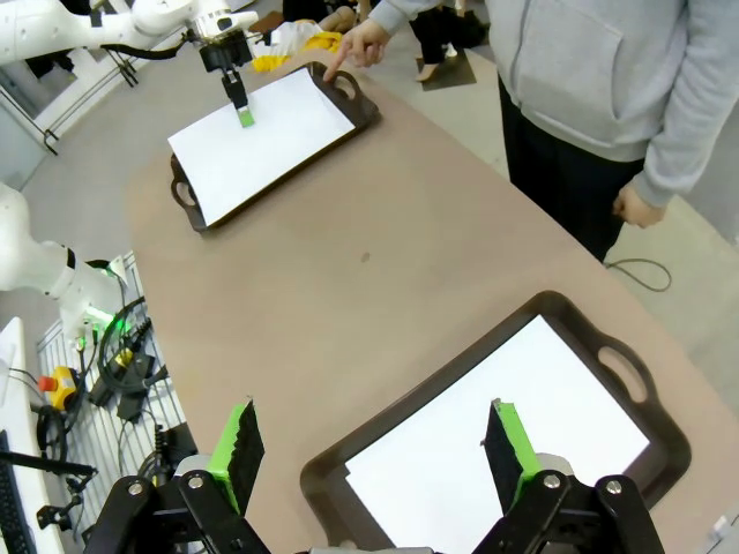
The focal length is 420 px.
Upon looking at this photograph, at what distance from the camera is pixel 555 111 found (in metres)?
0.562

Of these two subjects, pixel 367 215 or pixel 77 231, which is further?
pixel 77 231

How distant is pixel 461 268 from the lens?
0.548 meters

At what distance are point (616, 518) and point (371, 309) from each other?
0.489m

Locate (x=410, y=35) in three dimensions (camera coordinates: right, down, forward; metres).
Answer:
(0.234, -1.603, 2.282)

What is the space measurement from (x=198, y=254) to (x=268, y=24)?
299.5 cm

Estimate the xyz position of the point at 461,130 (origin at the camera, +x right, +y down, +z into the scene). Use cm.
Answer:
(41.0, -73.8, 181.7)

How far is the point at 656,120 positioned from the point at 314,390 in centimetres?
61.2

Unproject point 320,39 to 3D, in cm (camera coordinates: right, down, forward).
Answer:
(-32.4, -153.0, 222.2)

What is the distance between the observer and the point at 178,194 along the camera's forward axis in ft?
2.364

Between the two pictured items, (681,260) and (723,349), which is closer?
(723,349)

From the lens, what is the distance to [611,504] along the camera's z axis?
0.077m

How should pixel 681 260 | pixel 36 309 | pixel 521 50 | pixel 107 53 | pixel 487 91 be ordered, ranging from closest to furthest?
pixel 521 50
pixel 681 260
pixel 487 91
pixel 36 309
pixel 107 53

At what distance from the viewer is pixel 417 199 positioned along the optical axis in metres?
0.614

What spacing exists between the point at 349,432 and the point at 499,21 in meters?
0.629

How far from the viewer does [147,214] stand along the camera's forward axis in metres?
0.780

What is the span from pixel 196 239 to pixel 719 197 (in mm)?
1969

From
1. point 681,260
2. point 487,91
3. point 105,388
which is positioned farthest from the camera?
point 487,91

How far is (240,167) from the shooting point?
0.744m

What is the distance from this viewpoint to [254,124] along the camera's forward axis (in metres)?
0.783

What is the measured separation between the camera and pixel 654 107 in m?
0.438

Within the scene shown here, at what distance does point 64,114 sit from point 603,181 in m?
4.555

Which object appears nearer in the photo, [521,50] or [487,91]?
[521,50]
